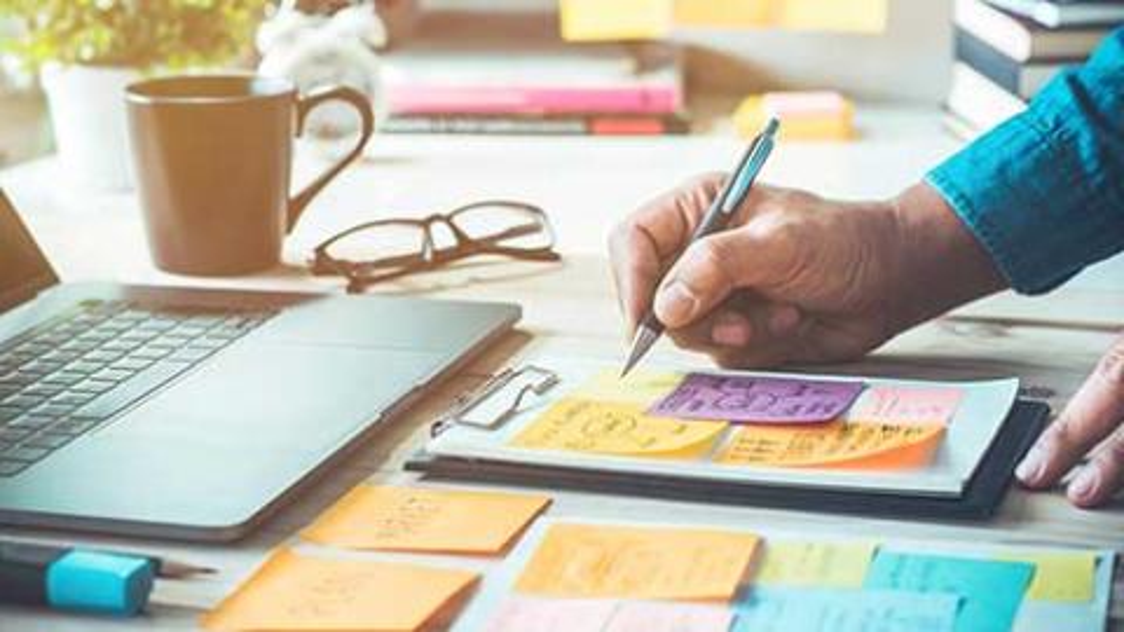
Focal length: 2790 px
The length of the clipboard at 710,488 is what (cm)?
23.3 cm

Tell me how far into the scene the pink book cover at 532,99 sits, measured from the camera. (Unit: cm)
183.0 cm

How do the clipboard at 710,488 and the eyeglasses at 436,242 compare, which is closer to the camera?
the clipboard

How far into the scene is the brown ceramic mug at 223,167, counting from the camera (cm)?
143.2 cm

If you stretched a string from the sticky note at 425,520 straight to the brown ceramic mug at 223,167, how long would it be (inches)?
16.3 in

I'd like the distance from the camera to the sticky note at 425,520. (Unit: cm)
106.7 cm

